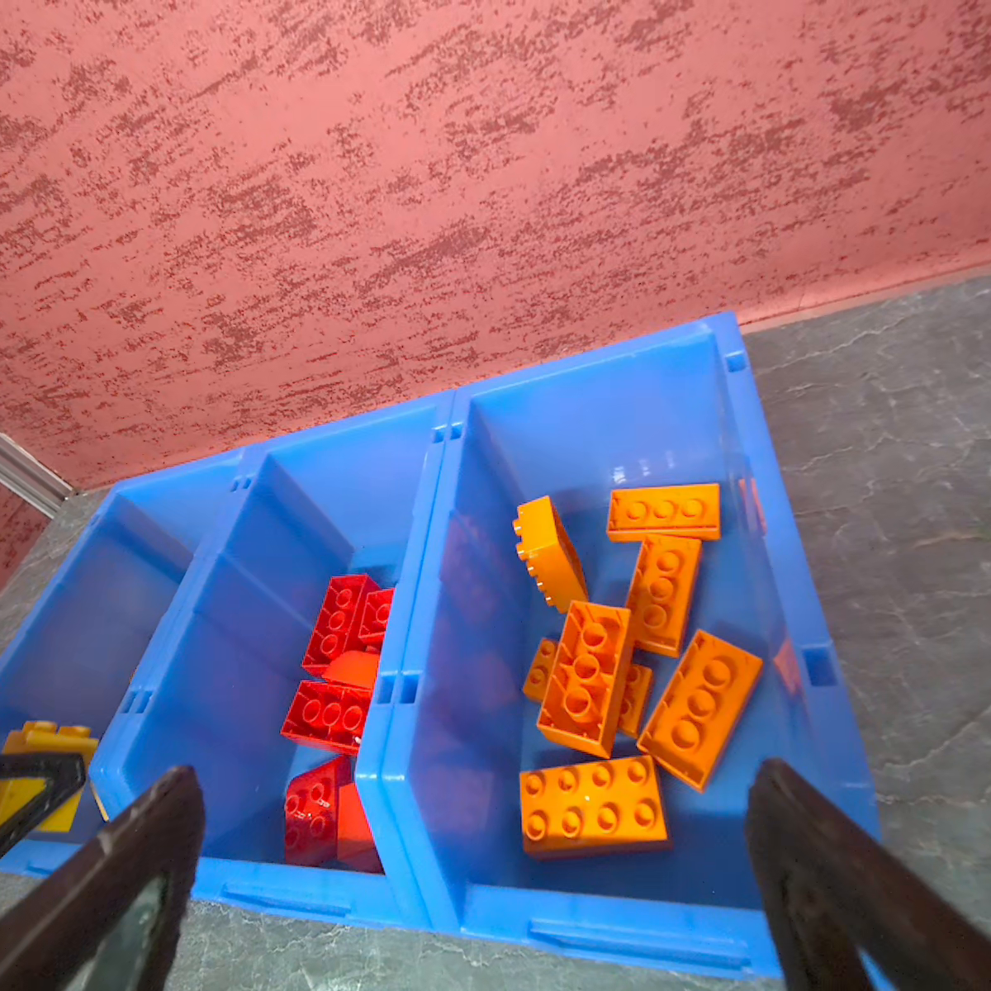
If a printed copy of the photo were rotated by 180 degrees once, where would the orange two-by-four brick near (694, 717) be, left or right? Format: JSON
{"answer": "left"}

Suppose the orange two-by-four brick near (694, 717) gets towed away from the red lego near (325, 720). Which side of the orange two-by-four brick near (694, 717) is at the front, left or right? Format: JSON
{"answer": "right"}

